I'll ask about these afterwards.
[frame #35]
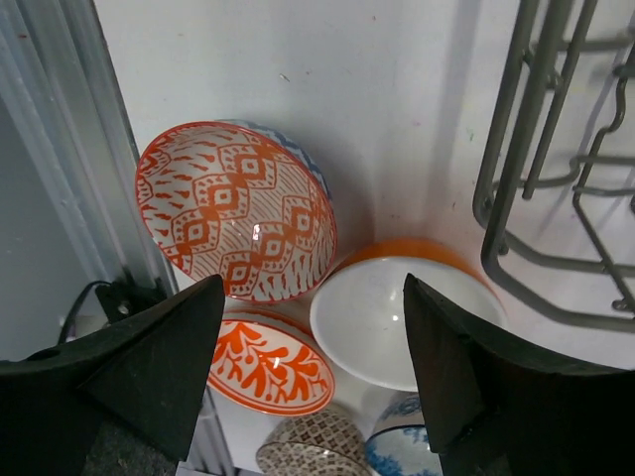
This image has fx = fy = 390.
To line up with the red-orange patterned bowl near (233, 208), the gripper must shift left.
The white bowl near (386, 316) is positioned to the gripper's right.
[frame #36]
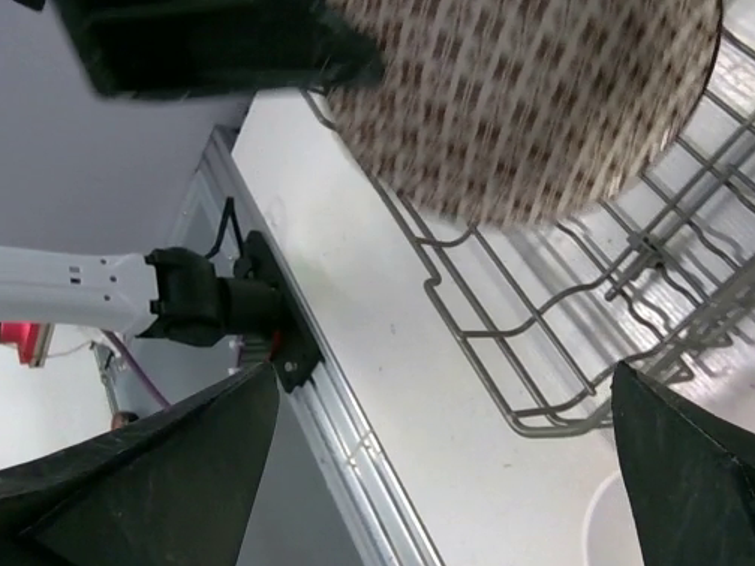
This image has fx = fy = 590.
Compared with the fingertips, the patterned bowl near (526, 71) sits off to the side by 26 millimetres right.
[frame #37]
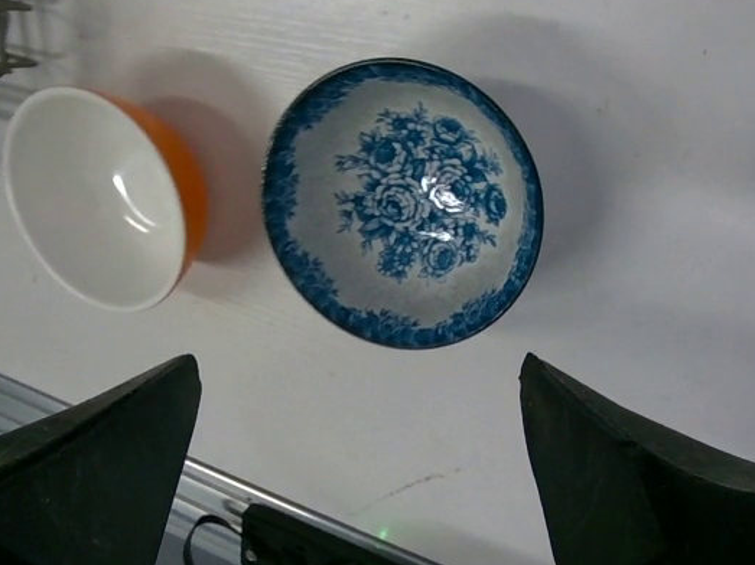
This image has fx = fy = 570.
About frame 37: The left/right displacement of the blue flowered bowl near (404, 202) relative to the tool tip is 18 millimetres right.
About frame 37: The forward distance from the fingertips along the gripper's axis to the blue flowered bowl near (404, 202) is 129 millimetres.
